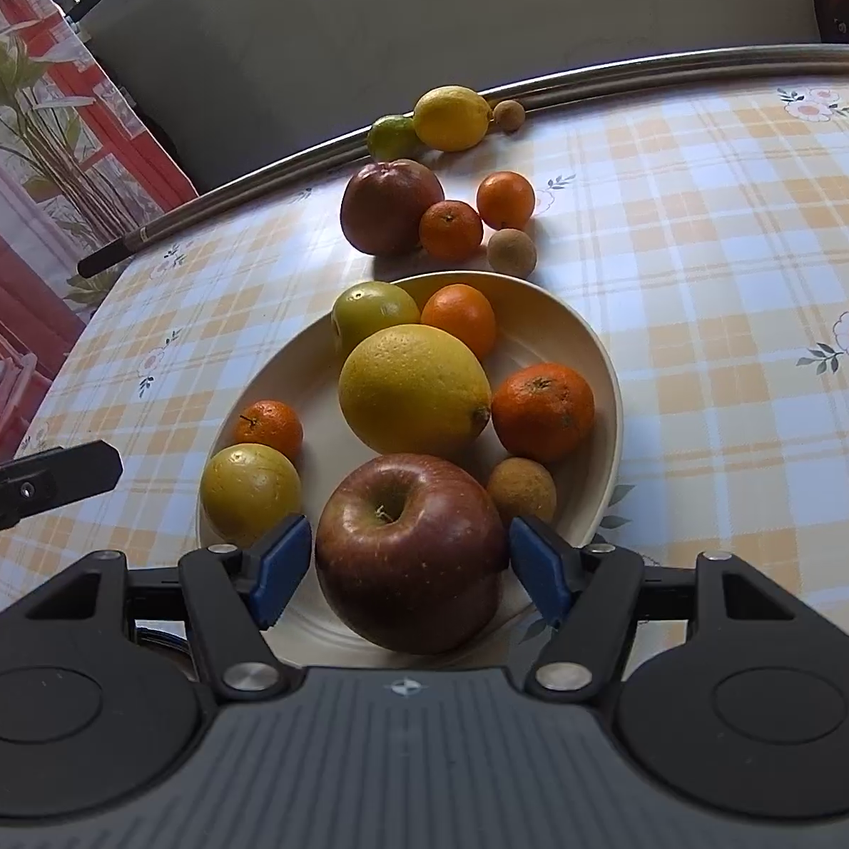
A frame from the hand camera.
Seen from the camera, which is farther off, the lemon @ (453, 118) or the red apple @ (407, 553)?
The lemon is deeper.
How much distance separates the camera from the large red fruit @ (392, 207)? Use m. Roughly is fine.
About 0.31 m from the camera.
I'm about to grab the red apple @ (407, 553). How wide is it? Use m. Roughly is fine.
About 0.04 m, judging by the image.
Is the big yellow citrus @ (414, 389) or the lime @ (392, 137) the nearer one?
The big yellow citrus, by the look of it.
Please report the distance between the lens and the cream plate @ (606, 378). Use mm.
Depth: 190 mm.
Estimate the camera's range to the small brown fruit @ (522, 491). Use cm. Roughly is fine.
18 cm, roughly.
